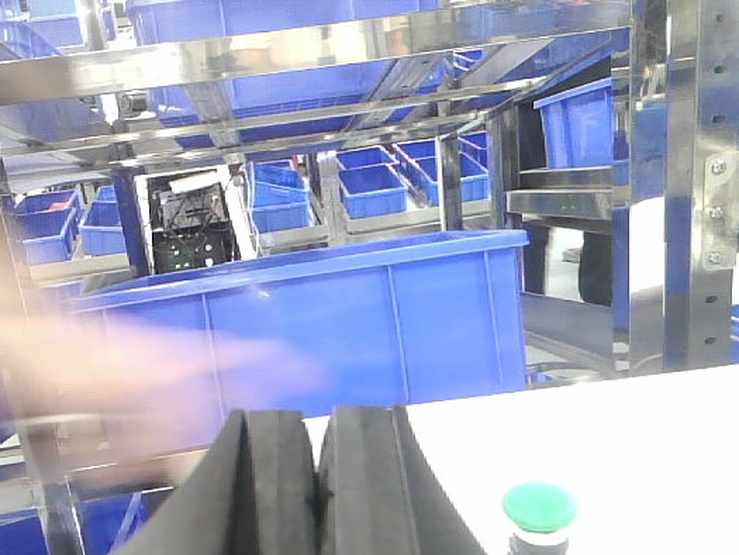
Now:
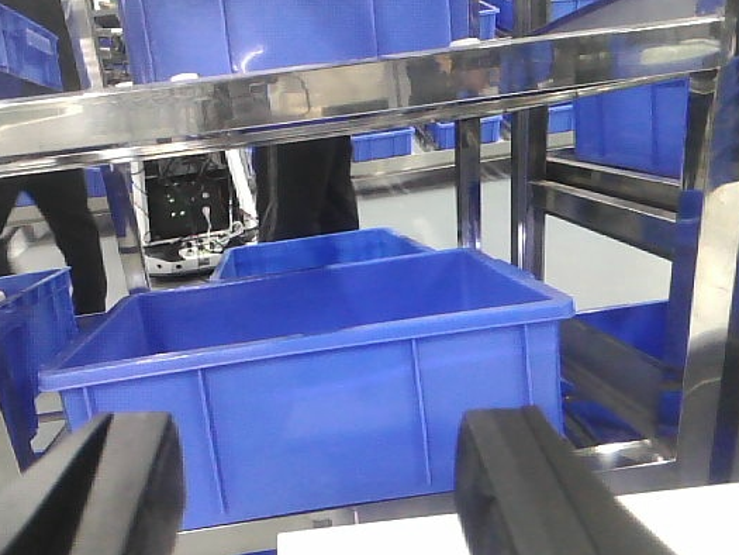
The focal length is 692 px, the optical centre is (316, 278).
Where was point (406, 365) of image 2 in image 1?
[383, 292]
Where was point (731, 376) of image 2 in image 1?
[675, 313]
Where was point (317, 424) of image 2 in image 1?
[306, 346]
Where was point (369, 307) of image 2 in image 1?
hidden
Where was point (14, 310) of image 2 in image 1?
hidden
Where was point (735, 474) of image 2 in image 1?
hidden
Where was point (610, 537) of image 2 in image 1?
on the gripper
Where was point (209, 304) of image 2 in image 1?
hidden
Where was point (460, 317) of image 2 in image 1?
[429, 247]
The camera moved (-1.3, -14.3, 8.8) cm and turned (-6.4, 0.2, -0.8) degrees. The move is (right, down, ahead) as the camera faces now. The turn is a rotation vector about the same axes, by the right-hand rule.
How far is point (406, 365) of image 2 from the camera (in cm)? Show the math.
Same point in image 1: (383, 292)
Lens distortion: small
Without the rotation = (383, 292) rotated by (6.4, -0.2, 0.8) degrees = (381, 215)
Parallax in y = 215 - 365 = -150 px
Pixels from centre = 215 - 278 = -63 px
Depth = (focal length * move down - pixels from centre * move ahead) / parallax = (692 * (-14.3) - (-63) * 8.8) / (-150) = (-9895.6 - (-554.4)) / (-150) = -9341.2 / (-150) = 62.3 cm
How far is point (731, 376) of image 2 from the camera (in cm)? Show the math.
Same point in image 1: (675, 313)
Lens distortion: small
Without the rotation = (675, 313) rotated by (6.4, -0.2, 0.8) degrees = (672, 241)
Parallax in y = 241 - 376 = -135 px
Pixels from centre = 241 - 278 = -37 px
Depth = (focal length * move down - pixels from centre * move ahead) / parallax = (692 * (-14.3) - (-37) * 8.8) / (-135) = (-9895.6 - (-325.6)) / (-135) = -9570 / (-135) = 70.9 cm
